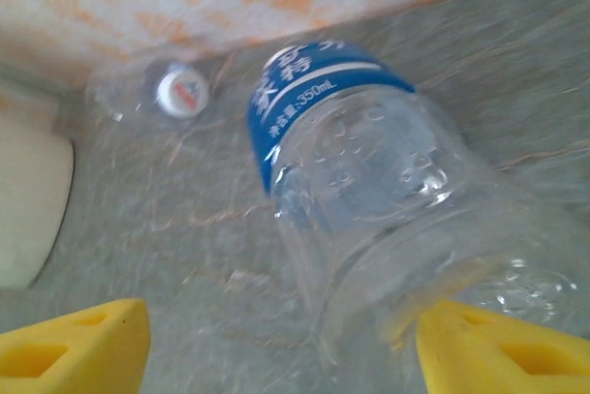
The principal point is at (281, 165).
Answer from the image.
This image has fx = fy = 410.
Operator: Give me the signed offset of the blue-labelled bottle from the camera along each of the axes x forward, y left, z up, in centimetres.
Robot: [11.7, -3.4, -1.7]
Operator: What is the camera-relative position of the blue label, in centimetres, with the axes x forward, y left, z up?
Robot: [14.7, -0.7, 3.2]
